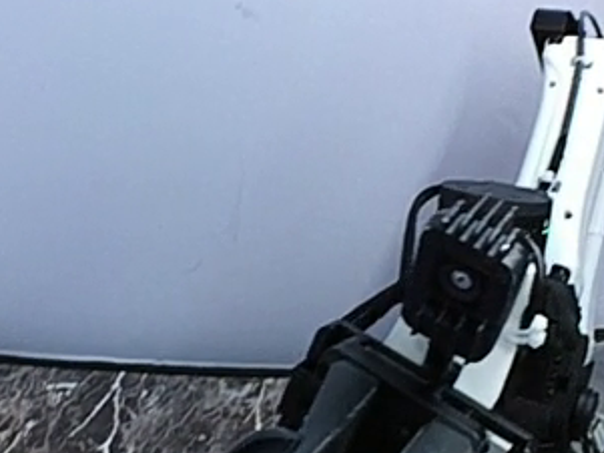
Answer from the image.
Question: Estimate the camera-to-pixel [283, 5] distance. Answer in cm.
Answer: The camera sees pixel [283, 5] at a depth of 65 cm.

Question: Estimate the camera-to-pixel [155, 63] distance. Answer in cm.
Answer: The camera sees pixel [155, 63] at a depth of 69 cm.

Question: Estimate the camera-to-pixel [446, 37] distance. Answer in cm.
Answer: The camera sees pixel [446, 37] at a depth of 64 cm.

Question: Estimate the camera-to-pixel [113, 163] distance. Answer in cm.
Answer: The camera sees pixel [113, 163] at a depth of 75 cm.

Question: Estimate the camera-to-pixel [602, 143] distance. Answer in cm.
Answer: The camera sees pixel [602, 143] at a depth of 42 cm.

